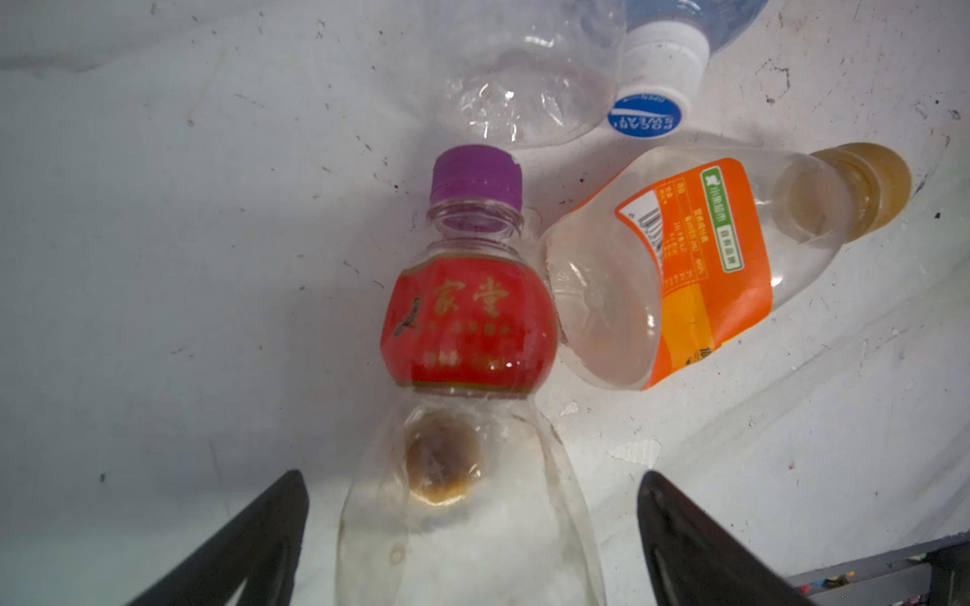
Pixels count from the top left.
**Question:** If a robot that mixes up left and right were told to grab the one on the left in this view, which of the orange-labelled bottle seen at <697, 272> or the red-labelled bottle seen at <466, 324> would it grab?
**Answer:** The orange-labelled bottle

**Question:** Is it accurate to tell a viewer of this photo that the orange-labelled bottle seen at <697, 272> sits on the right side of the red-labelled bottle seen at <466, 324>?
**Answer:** Yes

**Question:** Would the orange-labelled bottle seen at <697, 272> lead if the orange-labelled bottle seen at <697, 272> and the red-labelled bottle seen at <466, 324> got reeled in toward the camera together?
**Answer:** No

